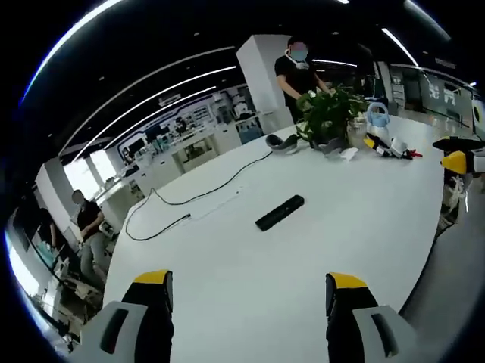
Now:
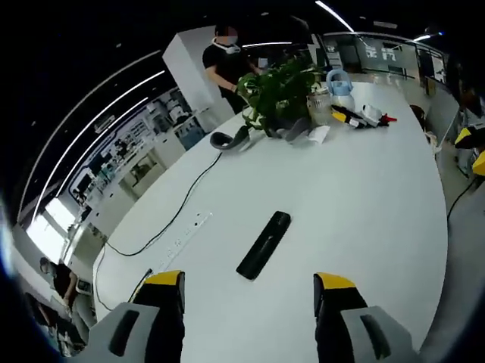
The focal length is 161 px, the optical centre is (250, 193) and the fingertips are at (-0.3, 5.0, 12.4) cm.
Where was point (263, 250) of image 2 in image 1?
[279, 215]
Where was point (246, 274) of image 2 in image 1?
[261, 226]
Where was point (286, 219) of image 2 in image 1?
[300, 201]
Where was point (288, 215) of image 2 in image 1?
[303, 199]
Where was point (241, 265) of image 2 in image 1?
[259, 220]
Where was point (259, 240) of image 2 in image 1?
[278, 208]
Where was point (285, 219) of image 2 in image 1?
[300, 201]
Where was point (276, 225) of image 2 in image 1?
[293, 203]
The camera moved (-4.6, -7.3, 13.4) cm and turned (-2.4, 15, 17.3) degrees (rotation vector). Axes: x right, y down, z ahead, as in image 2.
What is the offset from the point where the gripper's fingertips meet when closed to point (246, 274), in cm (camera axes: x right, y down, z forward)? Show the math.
Same point in image 1: (261, 226)
Lens distortion: too large to triangulate
Estimated depth ≈ 25.6 cm
Right of the camera ≈ -0.7 cm
Down from the camera ≈ 14.4 cm
From the fingertips = (right, down, depth) - fingertips = (-0.7, 14.4, 25.6) - (-0.3, 5.0, 12.4) = (-0.4, 9.4, 13.2) cm
Between the fingers? no
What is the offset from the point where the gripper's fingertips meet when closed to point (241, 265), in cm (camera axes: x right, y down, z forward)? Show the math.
Same point in image 1: (259, 220)
Lens distortion: too large to triangulate
Estimated depth ≈ 27.2 cm
Right of the camera ≈ -1.7 cm
Down from the camera ≈ 13.3 cm
From the fingertips = (right, down, depth) - fingertips = (-1.7, 13.3, 27.2) - (-0.3, 5.0, 12.4) = (-1.4, 8.3, 14.8) cm
Between the fingers? no
